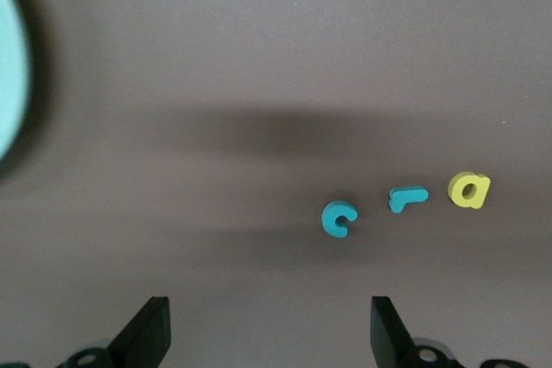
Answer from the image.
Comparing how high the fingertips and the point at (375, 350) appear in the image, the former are higher.
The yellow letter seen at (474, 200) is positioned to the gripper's right.
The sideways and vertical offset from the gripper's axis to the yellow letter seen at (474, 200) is 13.8 centimeters to the right and 3.2 centimeters up.
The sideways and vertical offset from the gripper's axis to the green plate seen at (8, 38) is 14.8 centimeters to the left and 13.1 centimeters up.
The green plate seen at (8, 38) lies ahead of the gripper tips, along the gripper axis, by 4.7 centimeters.
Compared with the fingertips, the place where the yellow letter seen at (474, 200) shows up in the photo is higher.
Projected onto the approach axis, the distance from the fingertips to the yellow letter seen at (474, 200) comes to 9.3 centimeters.
